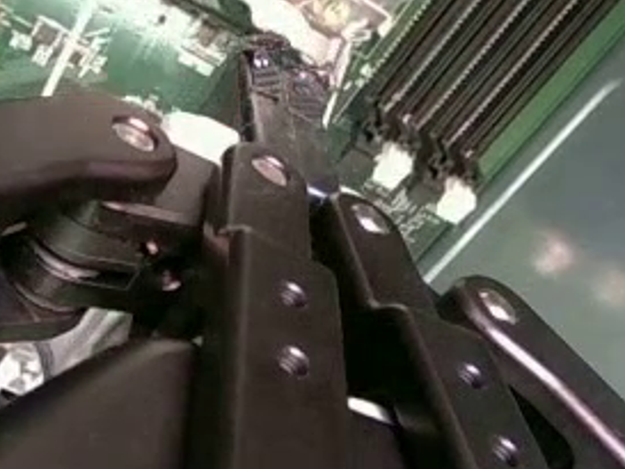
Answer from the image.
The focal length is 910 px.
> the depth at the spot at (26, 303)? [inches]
4.3 in from the camera.
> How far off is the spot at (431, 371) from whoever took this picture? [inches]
3.9 in.
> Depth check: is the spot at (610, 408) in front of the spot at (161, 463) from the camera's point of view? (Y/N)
N.
